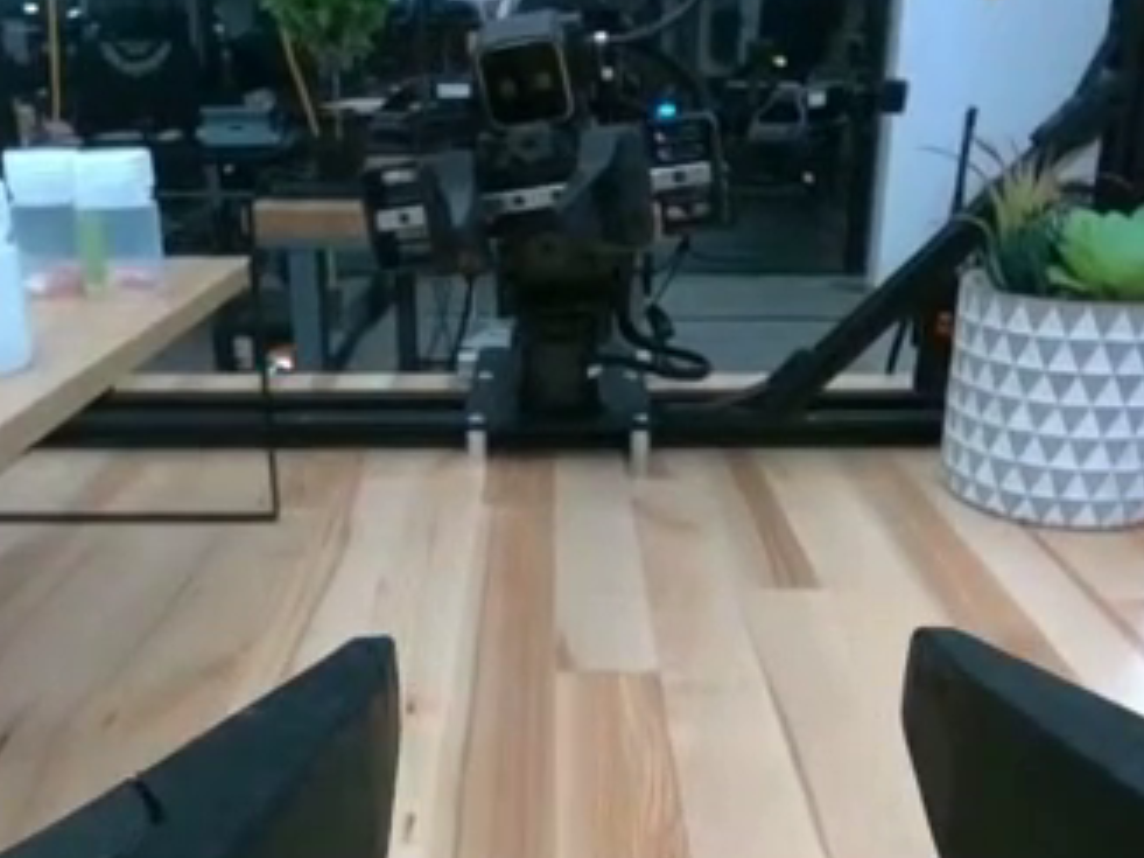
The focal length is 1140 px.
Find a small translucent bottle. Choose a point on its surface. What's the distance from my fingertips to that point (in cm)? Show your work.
Where the fingertips would meet: pixel (652, 686), depth ~ 11.0 cm
Small translucent bottle: pixel (120, 218), depth ~ 48.8 cm
Ahead = object depth - fingertip depth = 48.8 - 11.0 = 37.8 cm
Right of the fingertips ~ -19.4 cm
Down from the fingertips ~ -13.5 cm
Total distance = sqrt(ahead**2 + right**2 + down**2) = sqrt(37.8**2 + (-19.4)**2 + (-13.5)**2) = 44.6 cm
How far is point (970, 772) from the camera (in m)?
0.093
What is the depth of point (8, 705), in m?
0.459
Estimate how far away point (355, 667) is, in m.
0.096
